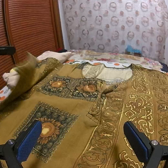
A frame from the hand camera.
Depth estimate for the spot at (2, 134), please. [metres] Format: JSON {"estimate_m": 0.136}
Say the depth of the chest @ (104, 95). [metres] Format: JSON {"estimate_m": 0.205}
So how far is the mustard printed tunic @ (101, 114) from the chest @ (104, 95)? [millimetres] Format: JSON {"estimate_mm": 50}
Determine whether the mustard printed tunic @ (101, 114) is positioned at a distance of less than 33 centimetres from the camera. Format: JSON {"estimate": true}
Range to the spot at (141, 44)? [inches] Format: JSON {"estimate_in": 65.6}
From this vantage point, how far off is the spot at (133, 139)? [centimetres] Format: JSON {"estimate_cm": 7.4}
